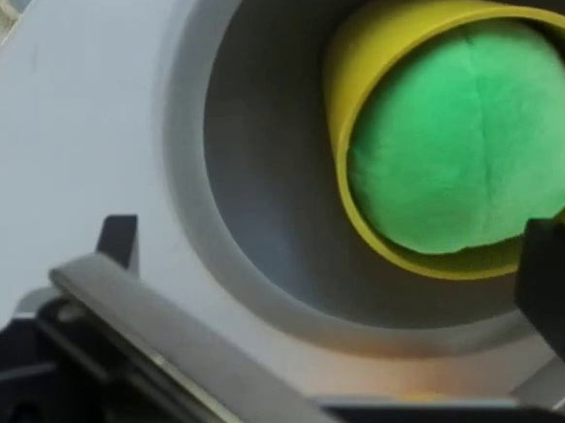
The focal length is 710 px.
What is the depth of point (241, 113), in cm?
20.3
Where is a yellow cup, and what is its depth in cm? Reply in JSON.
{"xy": [403, 19], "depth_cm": 18.5}
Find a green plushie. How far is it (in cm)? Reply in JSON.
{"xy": [472, 119], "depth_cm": 17.0}
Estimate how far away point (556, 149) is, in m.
0.173
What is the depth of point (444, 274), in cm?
19.9
